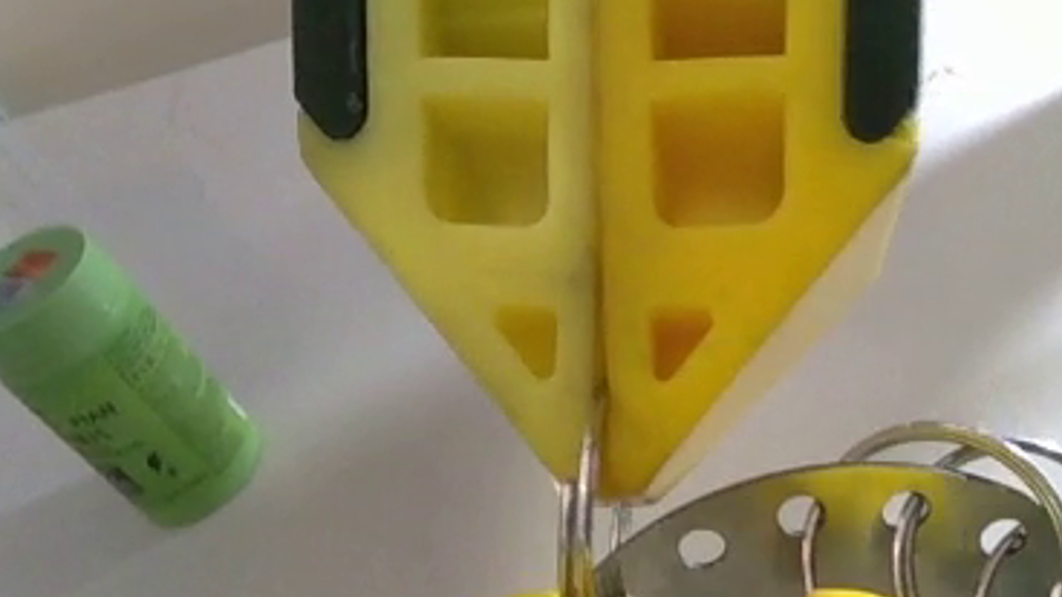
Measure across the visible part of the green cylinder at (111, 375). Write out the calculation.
True span ≈ 4.8 cm
Edges: (56, 431), (166, 321)
Apparent span = √((166 − 56)² + (431 − 321)²) = 156 px
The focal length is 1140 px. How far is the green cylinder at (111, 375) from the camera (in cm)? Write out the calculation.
Depth = focal length × true span ÷ apparent span = 1140 × 4.8 ÷ 156 = 35.1 cm
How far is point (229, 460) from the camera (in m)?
0.406
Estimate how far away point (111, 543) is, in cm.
41.3
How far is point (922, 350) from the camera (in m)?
0.363
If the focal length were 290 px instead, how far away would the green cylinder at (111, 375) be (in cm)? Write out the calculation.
Depth = focal length × true span ÷ apparent span = 290 × 4.8 ÷ 156 = 8.9 cm
